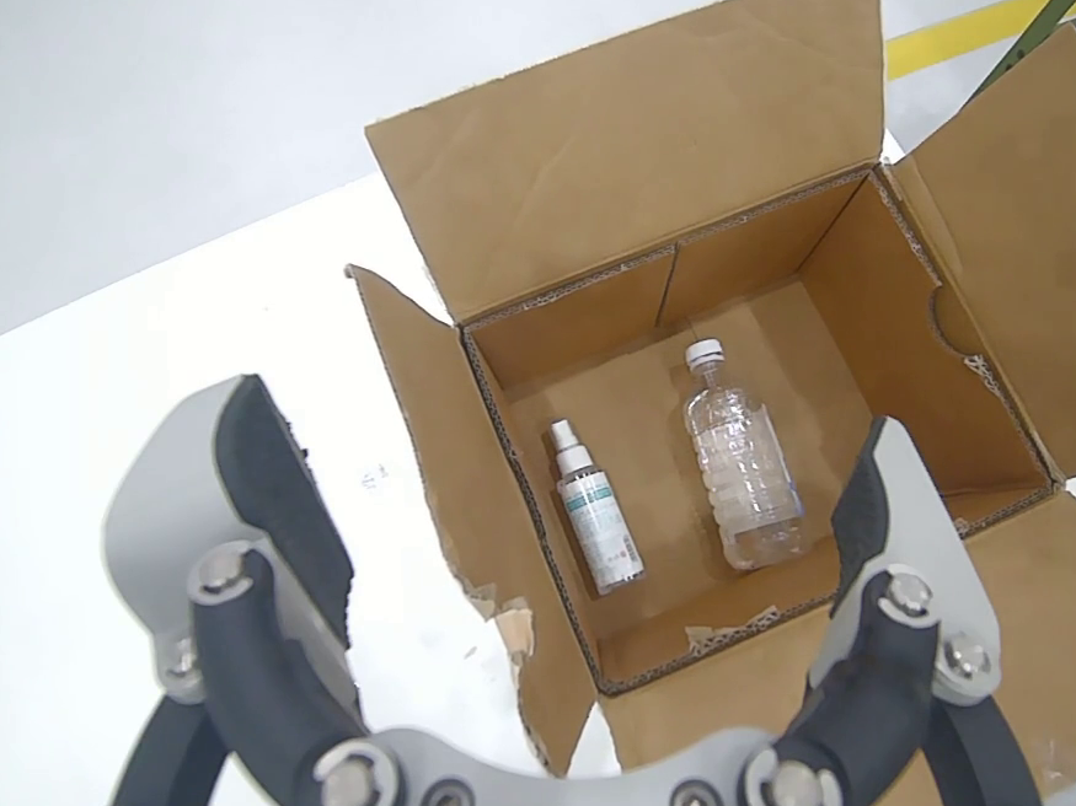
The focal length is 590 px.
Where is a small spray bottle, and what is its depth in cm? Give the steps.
Pixel: (592, 508)
Edges: (557, 420), (622, 584)
Size in the image = √((622 − 557)² + (584 − 420)²) = 176 px
Real size ≈ 14.0 cm
Depth = focal length × real size / size in the image = 590 × 14.0 / 176 = 46.9 cm
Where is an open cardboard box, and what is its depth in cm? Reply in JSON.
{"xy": [672, 144], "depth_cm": 34.9}
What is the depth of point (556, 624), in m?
0.308
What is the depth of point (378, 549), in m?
0.494
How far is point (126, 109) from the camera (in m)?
1.298
